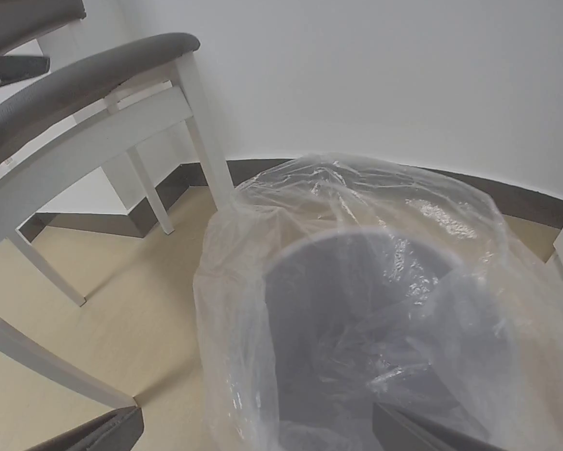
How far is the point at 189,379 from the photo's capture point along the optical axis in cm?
36.0

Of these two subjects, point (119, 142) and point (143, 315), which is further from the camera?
point (143, 315)

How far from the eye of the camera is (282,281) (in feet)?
0.782

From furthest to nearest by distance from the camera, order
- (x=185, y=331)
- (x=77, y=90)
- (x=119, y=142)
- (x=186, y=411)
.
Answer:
(x=185, y=331) → (x=186, y=411) → (x=119, y=142) → (x=77, y=90)

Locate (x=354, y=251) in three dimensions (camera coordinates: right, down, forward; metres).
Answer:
(0.073, 0.024, 0.246)

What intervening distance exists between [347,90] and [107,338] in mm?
794

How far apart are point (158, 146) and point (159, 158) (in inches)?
1.61

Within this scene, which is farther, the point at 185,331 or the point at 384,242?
the point at 185,331

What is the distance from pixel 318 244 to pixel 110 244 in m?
0.758

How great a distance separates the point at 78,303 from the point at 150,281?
0.229 m

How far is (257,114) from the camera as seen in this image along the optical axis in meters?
0.675

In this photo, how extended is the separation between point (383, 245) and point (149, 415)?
17.53 inches

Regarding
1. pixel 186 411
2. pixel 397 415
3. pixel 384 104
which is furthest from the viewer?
pixel 384 104

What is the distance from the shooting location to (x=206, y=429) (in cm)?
28.9

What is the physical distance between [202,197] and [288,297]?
2.165ft

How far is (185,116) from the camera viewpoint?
0.876 feet

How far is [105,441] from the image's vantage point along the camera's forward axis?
0.044 meters

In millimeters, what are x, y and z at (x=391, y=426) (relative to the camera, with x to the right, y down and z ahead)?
(41, 66, 65)

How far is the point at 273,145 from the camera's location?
28.57 inches

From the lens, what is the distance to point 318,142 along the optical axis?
68.1 cm

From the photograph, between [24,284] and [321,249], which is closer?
[321,249]

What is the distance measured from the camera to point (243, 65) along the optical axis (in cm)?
59.7

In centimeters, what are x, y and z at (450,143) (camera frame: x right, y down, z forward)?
(41.2, -21.6, 56.1)
